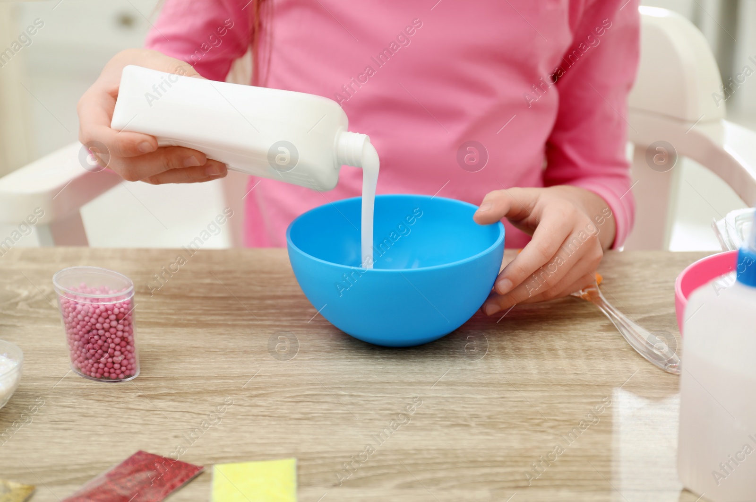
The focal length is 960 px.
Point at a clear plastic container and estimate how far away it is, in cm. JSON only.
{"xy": [98, 323], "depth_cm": 54.6}
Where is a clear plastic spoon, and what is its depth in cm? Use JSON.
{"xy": [634, 333], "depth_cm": 59.7}
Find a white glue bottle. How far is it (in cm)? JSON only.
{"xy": [251, 131], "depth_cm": 54.3}
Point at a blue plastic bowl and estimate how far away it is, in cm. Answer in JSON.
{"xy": [403, 269], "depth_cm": 58.8}
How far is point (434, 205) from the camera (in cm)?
65.7
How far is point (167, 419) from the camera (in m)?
0.518
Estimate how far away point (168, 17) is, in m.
0.750
